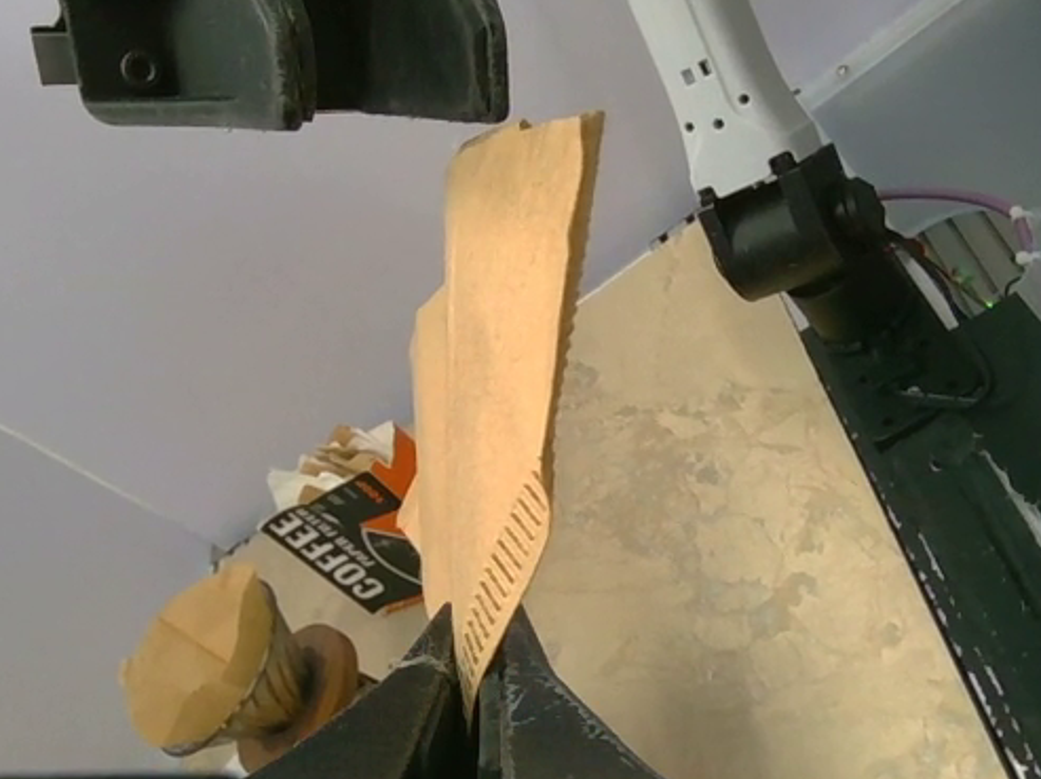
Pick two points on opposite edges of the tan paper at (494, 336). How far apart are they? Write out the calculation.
True span ~ 6.6 cm
Edges: (454, 642), (522, 123)
Span in the image = sqrt((522 - 454)**2 + (642 - 123)**2) = 523 px
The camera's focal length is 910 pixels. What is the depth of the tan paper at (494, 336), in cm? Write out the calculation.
Distance from the camera = focal length * true span / span in the image = 910 * 6.6 / 523 = 11.5 cm
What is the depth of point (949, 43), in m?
0.69
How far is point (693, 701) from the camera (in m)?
0.54
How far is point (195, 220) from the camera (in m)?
0.81
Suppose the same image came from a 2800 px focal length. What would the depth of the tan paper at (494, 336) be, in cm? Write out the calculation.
Distance from the camera = focal length * true span / span in the image = 2800 * 6.6 / 523 = 35.3 cm
